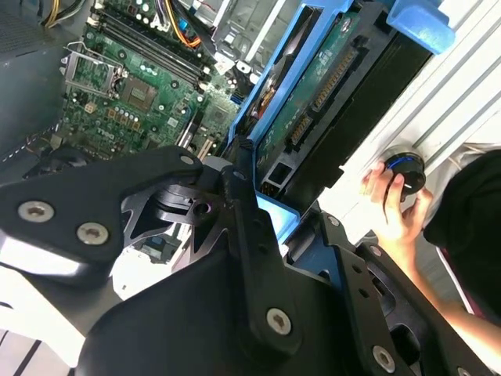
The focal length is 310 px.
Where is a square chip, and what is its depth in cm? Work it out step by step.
Position in the image: (138, 94)
Edges: (124, 87), (153, 101)
Size in pixels = √((153 − 124)² + (101 − 87)²) = 32 px
Actual size ≈ 4.2 cm
Distance from the camera = focal length × actual size / size in pixels = 310 × 4.2 / 32 = 40.7 cm
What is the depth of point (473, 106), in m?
0.437
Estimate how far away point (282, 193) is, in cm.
12.9
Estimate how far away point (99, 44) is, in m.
0.390
